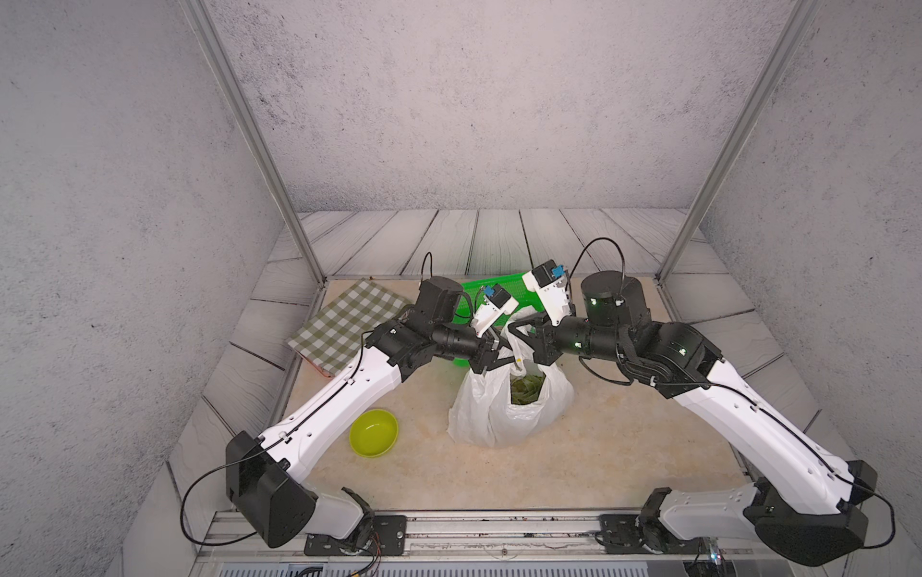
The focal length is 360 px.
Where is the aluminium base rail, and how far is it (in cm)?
(573, 535), 76.0 cm
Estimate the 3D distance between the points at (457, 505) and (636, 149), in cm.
96.9
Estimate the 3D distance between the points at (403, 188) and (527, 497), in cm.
85.0
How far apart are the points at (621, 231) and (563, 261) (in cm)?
20.2
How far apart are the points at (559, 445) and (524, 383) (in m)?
0.211
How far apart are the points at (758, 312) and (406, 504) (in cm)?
93.1
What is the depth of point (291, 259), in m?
1.104
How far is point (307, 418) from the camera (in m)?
0.441
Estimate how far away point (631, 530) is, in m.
0.747
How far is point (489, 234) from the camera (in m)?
1.151
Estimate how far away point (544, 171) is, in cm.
98.9
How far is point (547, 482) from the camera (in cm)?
82.0
